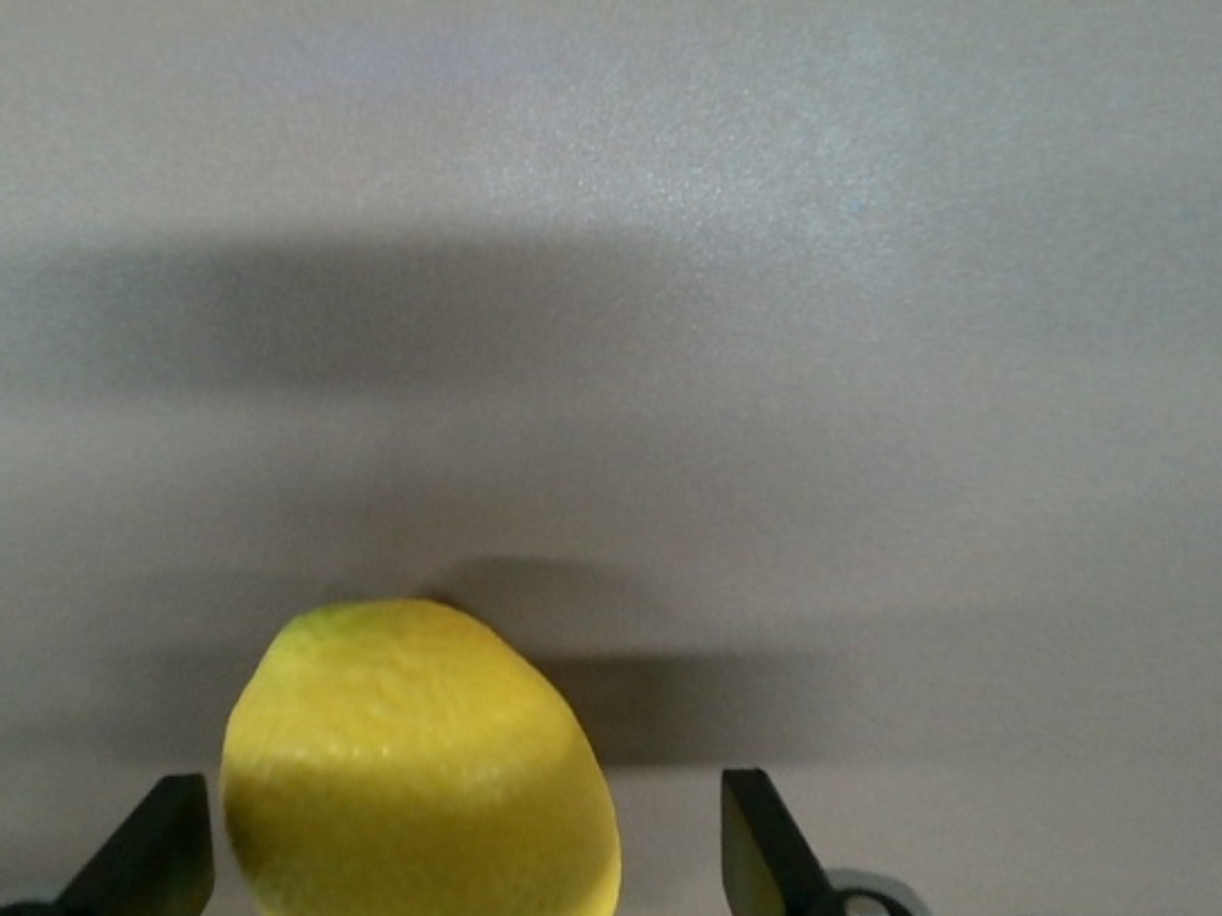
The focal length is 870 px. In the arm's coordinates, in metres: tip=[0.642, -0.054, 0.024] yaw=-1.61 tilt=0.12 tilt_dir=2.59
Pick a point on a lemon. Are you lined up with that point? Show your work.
Lemon: pixel (421, 811)
Where the gripper would land: (468, 784)
Offset right in the image ≈ -0.004 m
Offset up in the image ≈ 0.014 m (as if seen from straight overhead; perspective puts the point's pixel below the landing spot)
Image right, in the arm's axes = (cos(yaw), sin(yaw)) = (cos(-1.61), sin(-1.61)) = (-0.039, -0.999)
Image up, in the arm's axes = (-sin(yaw), cos(yaw)) = (0.999, -0.039)
Move = offset right × image right + offset up × image up = -0.004 × (-0.039, -0.999) + 0.014 × (0.999, -0.039) = (0.014, 0.003) m
Goal = tip + move = (0.642, -0.054) + (0.014, 0.003) = (0.656, -0.051) m
Length of the move = √(0.014² + 0.003²) = 0.014 m
Lined up (within 0.02 m)? 0.014 < 0.02, so yes
